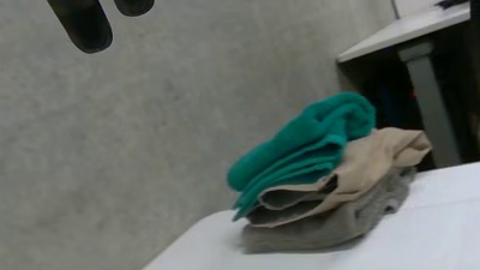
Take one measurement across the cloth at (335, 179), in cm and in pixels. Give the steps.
True size ≈ 27.0 cm
Endpoints: (254, 225), (422, 132)
Size in pixels = √((422 - 254)² + (225 - 132)²) = 192 px
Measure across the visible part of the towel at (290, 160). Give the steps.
True size ≈ 23.9 cm
Endpoints: (236, 202), (367, 102)
Size in pixels = √((367 - 236)² + (202 - 102)²) = 165 px
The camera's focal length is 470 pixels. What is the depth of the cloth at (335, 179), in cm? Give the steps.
Depth = focal length · true size / size in pixels = 470 · 27.0 / 192 = 66.1 cm
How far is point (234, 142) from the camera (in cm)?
113.1
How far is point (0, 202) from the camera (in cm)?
64.1
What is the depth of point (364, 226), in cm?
60.0
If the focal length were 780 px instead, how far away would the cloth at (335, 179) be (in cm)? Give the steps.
Depth = focal length · true size / size in pixels = 780 · 27.0 / 192 = 109.7 cm
